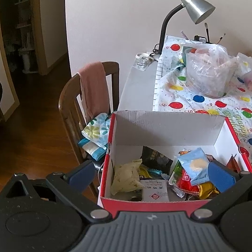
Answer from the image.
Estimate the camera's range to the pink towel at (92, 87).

0.763 m.

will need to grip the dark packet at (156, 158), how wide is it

0.040 m.

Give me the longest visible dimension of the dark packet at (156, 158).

0.073 m.

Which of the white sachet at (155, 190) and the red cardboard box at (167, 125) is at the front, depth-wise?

The white sachet.

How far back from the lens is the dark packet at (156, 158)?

0.387 m.

